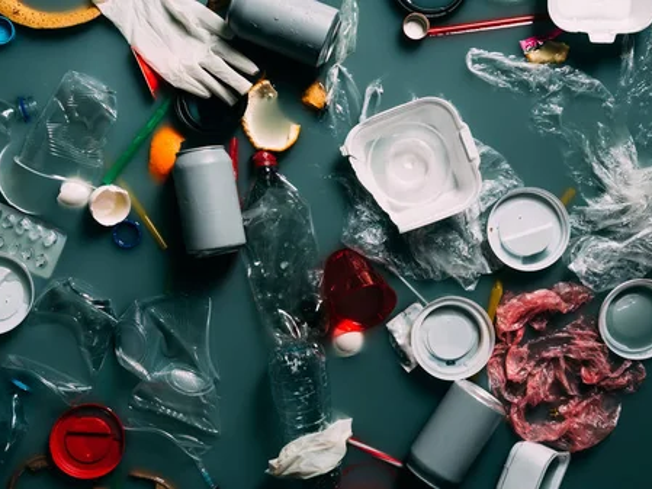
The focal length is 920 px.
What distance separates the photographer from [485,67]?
2.15 meters

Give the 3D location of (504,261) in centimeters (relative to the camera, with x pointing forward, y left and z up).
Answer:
(212, -41, -4)

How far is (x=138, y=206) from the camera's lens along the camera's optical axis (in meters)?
2.10

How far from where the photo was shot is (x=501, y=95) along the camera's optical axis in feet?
7.07

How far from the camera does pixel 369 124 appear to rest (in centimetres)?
206

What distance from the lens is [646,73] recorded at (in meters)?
2.16

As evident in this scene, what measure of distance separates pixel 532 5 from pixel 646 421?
1.01 m

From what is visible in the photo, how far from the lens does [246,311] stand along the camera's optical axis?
2122 millimetres

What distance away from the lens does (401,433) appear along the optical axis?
7.03 feet

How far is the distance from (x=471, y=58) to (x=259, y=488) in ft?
3.63

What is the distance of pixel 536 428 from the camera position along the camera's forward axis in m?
2.14

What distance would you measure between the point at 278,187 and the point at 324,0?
1.46 ft

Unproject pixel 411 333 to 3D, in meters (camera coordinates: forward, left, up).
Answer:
(2.10, -0.19, -0.20)

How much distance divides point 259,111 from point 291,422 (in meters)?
0.71

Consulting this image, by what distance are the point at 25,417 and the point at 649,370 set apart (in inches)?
56.9

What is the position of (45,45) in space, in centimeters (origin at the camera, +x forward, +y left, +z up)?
(210, 64, 45)

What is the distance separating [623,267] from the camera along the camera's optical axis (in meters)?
2.14

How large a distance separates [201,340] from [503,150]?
2.71 feet
